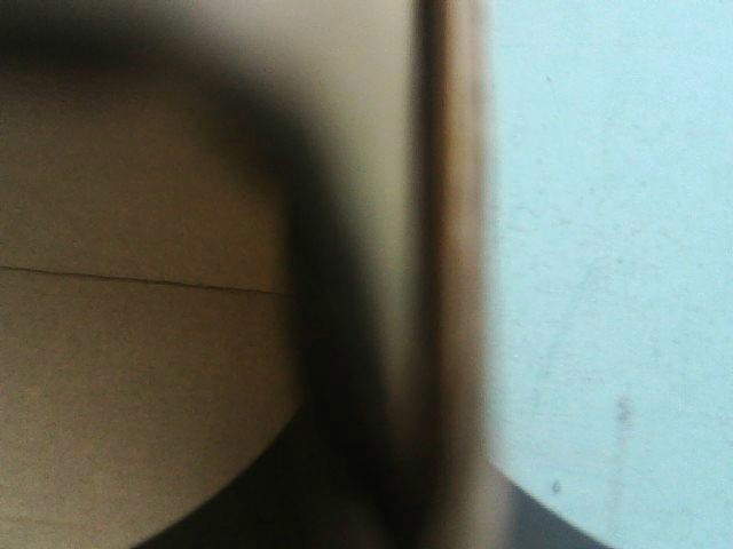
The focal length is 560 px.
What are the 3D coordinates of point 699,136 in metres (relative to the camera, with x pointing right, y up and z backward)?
(0.146, 0.048, -0.249)

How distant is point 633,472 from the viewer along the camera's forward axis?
0.664 feet

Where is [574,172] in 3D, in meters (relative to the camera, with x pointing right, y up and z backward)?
(0.089, 0.032, -0.242)

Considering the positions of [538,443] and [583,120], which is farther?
[583,120]

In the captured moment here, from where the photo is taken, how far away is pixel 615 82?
0.845 feet

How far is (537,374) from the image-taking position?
8.38 inches

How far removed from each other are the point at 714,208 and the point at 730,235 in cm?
1.2

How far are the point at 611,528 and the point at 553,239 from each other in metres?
0.11

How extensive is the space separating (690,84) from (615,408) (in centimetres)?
15.2

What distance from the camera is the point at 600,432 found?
0.678ft

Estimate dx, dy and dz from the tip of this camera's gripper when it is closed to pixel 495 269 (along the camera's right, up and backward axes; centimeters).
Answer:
(5.1, 2.3, -10.4)

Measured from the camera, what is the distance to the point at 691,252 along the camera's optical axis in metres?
0.23

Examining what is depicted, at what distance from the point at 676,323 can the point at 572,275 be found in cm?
4.2

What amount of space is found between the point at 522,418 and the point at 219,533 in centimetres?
16.7

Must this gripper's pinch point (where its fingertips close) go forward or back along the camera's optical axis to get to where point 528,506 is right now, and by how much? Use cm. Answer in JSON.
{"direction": "back", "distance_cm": 5.4}

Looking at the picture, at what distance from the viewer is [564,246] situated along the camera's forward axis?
0.756ft

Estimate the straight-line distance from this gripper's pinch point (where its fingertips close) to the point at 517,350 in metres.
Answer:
0.11

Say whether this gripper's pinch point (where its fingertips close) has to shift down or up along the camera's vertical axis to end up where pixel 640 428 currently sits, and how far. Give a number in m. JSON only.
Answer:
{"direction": "down", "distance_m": 0.034}

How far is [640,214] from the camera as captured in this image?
0.24 m

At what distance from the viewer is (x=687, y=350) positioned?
0.713 feet

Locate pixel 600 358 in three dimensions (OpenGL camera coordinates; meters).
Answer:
(0.089, -0.042, -0.216)

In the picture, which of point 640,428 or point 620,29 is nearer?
point 640,428

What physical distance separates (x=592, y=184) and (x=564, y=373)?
8.1cm

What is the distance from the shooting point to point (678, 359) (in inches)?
8.51
